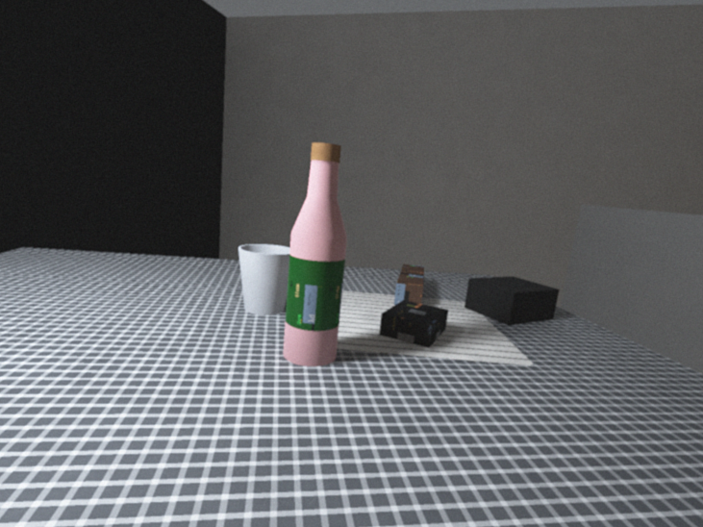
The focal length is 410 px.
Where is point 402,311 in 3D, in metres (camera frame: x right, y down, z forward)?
(0.070, 0.065, 0.556)

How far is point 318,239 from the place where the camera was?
40.6 cm

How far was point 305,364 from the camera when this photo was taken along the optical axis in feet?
1.417

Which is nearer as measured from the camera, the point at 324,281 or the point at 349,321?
the point at 324,281

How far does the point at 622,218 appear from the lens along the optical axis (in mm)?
933

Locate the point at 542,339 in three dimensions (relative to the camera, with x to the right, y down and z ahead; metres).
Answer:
(0.276, 0.110, 0.590)

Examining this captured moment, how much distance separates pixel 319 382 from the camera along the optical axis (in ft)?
1.313

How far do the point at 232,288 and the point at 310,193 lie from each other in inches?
13.40

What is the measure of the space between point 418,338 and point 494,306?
20.5cm

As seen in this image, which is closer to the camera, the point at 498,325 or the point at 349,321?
the point at 349,321

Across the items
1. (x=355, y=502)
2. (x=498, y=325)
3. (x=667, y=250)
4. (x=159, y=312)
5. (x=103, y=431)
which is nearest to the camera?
(x=355, y=502)

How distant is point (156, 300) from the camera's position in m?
0.595

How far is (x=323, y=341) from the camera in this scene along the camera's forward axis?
16.98 inches

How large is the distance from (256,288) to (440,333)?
264 millimetres

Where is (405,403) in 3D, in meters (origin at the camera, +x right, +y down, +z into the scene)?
(0.050, 0.130, 0.377)

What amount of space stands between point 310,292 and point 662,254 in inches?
31.19

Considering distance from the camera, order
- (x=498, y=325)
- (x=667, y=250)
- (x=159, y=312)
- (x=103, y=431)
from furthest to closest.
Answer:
(x=667, y=250) > (x=498, y=325) > (x=159, y=312) > (x=103, y=431)

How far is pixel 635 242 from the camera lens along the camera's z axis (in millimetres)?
897

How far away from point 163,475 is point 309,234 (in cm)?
23.6

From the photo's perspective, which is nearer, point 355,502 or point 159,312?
point 355,502

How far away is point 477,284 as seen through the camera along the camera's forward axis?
0.691 meters

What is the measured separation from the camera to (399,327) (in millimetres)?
529
